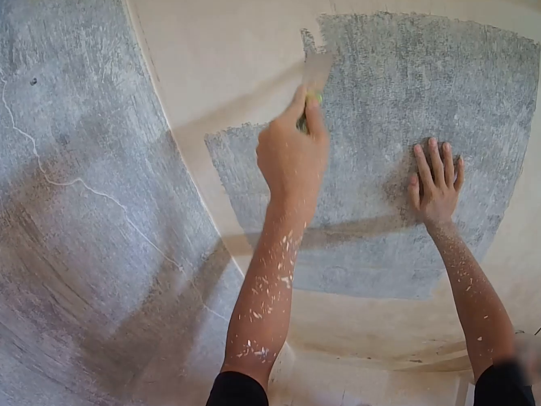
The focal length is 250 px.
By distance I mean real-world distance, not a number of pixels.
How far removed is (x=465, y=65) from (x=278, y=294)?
1.358ft

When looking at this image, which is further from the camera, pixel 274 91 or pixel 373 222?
pixel 373 222

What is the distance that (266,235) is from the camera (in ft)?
0.91

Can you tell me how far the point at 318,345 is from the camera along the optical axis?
1130 millimetres

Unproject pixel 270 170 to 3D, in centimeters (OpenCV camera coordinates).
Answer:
(0.0, -3.6, 27.5)

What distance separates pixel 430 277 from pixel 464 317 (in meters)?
0.31

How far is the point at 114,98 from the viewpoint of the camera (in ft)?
1.22

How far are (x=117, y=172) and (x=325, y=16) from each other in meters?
0.43

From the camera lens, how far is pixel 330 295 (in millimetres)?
762

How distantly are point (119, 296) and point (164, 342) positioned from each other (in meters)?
0.18

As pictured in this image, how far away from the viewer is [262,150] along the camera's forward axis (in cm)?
27.7

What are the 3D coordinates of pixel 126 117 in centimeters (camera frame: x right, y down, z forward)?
(-28.1, -16.6, 40.4)

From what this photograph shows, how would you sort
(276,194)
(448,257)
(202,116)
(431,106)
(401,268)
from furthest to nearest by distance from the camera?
(401,268), (202,116), (448,257), (431,106), (276,194)

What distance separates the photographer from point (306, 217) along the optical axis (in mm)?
263

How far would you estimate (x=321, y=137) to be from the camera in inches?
10.55

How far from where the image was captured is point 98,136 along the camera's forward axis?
355 millimetres

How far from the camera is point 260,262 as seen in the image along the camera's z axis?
278mm

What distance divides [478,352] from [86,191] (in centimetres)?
65.3

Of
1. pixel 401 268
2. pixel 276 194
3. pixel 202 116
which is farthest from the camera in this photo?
pixel 401 268

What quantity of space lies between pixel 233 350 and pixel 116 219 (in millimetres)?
315

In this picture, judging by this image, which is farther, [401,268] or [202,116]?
[401,268]

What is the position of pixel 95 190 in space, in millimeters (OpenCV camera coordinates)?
(-310, -26, 362)

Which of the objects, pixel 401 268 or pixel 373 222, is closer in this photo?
pixel 373 222
